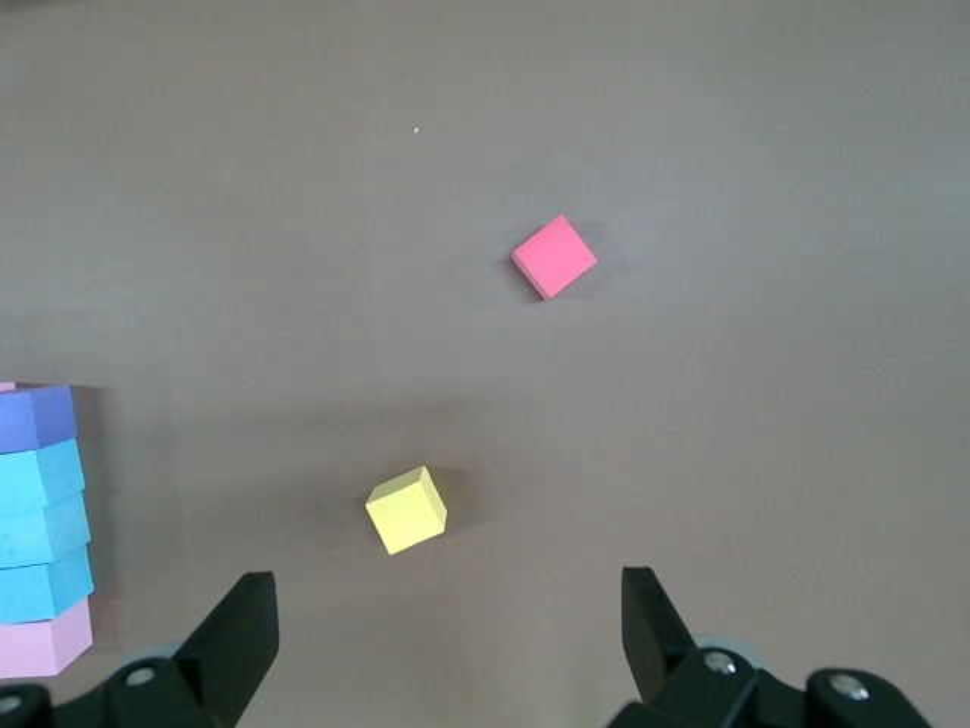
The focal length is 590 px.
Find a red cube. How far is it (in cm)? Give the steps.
Position in the image: (555, 257)
Opposite edges: (527, 278), (580, 237)
Apparent size = sqrt((580 - 527)^2 + (278 - 237)^2) = 67 px
True size: about 6.5 cm
Depth = focal length * true size / apparent size = 590 * 6.5 / 67 = 57.2 cm
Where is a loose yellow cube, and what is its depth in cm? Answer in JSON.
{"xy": [405, 511], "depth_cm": 59.9}
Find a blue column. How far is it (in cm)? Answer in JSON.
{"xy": [41, 524], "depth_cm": 59.8}
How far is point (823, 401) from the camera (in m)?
0.644
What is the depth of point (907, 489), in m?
0.653
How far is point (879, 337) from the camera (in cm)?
63.6
